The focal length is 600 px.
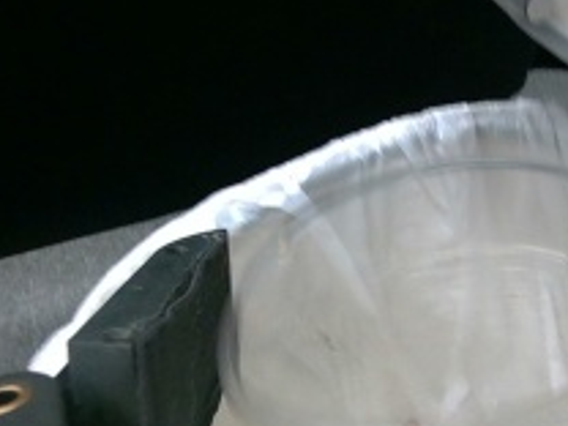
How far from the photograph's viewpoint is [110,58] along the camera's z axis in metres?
1.025

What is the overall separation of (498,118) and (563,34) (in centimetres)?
3.7

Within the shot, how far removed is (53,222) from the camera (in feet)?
4.069

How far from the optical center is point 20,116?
105.9cm

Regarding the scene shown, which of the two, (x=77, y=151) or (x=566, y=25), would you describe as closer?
(x=566, y=25)

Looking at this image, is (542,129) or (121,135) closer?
(542,129)

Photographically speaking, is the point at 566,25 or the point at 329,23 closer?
the point at 566,25

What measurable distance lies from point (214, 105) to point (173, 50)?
130 mm

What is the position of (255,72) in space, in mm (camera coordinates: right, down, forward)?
(-45, -242, 1047)

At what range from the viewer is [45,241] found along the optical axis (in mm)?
1262

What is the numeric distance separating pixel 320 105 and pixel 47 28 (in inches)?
16.78

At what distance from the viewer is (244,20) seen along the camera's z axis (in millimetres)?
1000

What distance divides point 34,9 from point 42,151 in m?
0.267

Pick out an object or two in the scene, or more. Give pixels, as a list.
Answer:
- clear plastic cup [441, 350]

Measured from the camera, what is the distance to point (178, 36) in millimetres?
1024

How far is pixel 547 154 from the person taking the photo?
20.3 centimetres

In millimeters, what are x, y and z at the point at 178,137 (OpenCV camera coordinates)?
(-192, -141, 1168)

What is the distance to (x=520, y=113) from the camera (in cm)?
21.0
